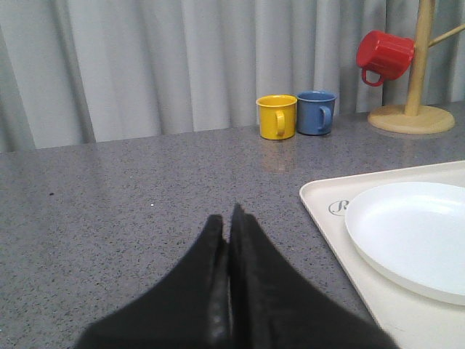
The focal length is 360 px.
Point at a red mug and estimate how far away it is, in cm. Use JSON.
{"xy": [385, 54], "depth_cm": 61.1}
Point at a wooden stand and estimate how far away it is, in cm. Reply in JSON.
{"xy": [412, 118], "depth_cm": 69.3}
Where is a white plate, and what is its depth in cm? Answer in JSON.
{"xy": [405, 225], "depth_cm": 39.6}
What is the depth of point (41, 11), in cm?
62.4
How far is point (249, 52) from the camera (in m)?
0.713
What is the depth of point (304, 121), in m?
0.674
